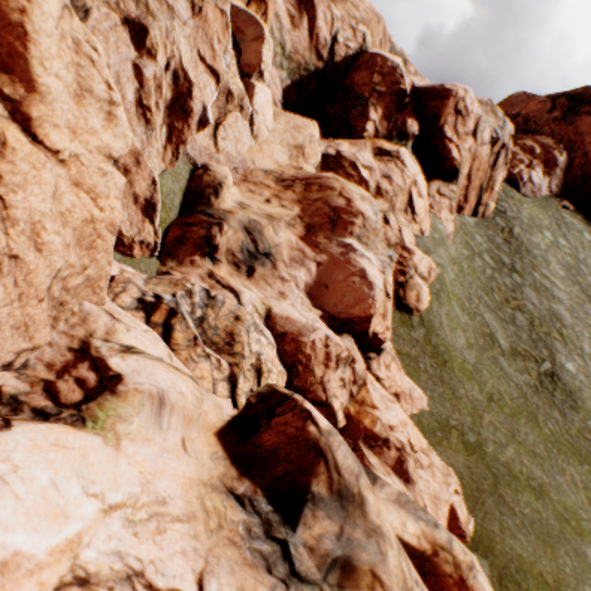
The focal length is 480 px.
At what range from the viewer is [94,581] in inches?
194

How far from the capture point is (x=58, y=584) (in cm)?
461

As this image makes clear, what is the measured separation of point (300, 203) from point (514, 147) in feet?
106

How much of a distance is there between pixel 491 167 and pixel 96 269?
26.8m

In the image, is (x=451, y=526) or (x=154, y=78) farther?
(x=451, y=526)

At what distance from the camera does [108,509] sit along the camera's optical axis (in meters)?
5.86

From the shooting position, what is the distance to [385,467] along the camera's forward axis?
13594mm

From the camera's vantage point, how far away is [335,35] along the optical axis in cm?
2678

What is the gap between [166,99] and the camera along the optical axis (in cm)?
1252

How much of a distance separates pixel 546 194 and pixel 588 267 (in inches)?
308

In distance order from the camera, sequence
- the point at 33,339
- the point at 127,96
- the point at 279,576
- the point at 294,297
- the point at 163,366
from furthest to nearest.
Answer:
the point at 294,297 → the point at 127,96 → the point at 163,366 → the point at 33,339 → the point at 279,576

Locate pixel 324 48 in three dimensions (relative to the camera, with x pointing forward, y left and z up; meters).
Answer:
(26.37, -1.28, 12.48)

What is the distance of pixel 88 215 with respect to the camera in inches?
326

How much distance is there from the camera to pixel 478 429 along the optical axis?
18.3m

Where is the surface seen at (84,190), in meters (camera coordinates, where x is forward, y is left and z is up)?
(8.21, 3.72, 1.81)

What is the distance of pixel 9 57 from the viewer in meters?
7.19

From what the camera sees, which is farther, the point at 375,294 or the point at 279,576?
the point at 375,294

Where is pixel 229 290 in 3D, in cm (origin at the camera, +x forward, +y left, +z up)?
(1211, 174, 9)

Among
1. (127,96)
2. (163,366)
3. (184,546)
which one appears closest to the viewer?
(184,546)

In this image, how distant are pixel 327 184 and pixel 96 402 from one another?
39.0 feet

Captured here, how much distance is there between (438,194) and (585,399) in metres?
12.4

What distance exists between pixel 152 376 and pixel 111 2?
888cm

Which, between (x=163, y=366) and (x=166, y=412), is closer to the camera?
(x=166, y=412)
